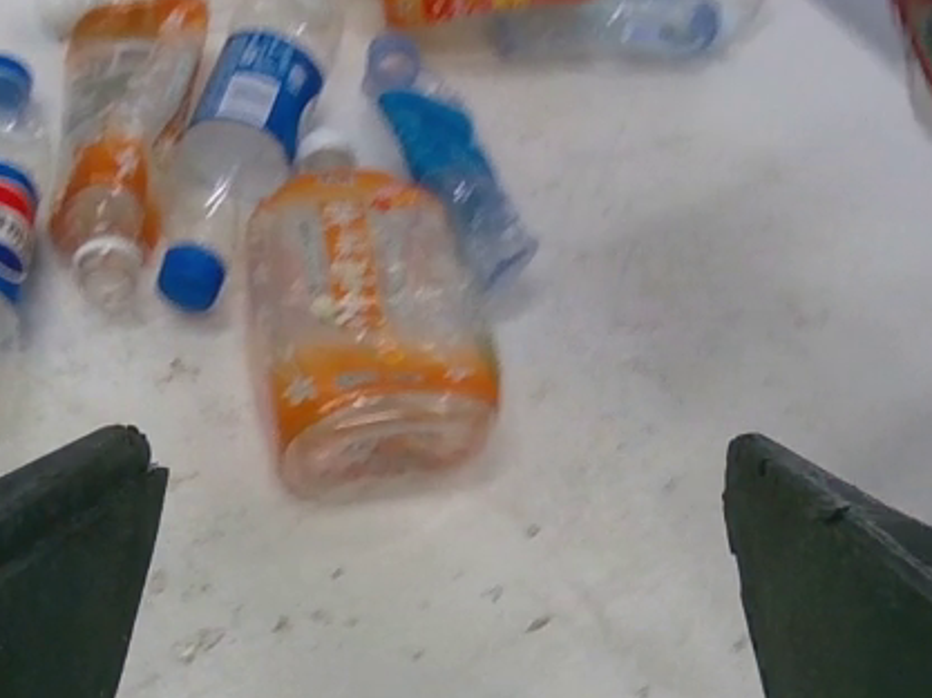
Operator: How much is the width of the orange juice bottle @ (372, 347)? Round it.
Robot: 10 centimeters
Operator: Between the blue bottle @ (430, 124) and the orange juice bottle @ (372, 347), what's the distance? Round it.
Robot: 16 centimeters
